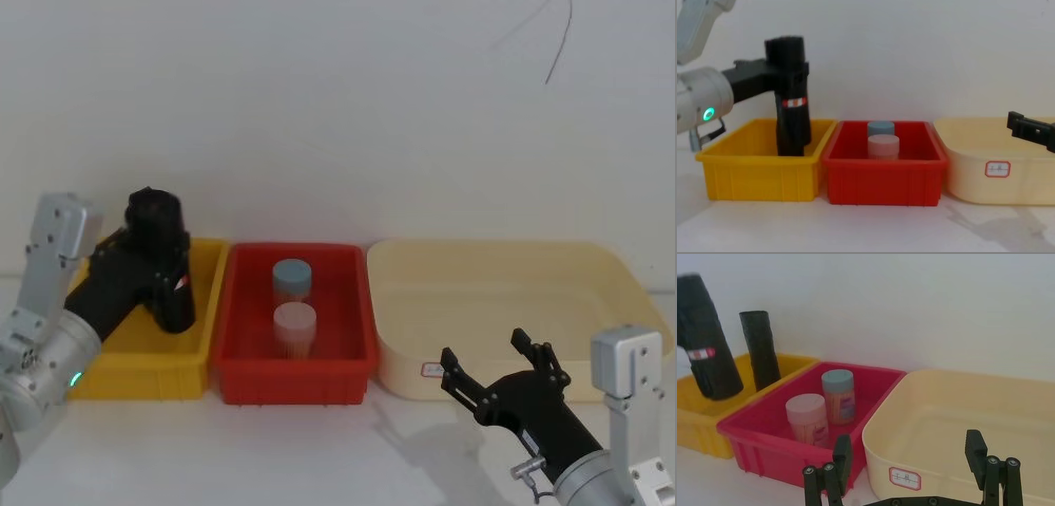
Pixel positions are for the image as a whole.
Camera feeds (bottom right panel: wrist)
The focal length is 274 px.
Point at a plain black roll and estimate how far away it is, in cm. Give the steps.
Position in the image: (761, 348)
Edges: (749, 352), (773, 346)
Apparent size = sqrt((773 - 749)^2 + (352 - 346)^2) = 25 px
True size: about 4.1 cm
Depth = focal length * true size / apparent size = 274 * 4.1 / 25 = 44.9 cm
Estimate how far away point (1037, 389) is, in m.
0.43
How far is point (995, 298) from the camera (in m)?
0.41
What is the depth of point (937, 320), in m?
0.44
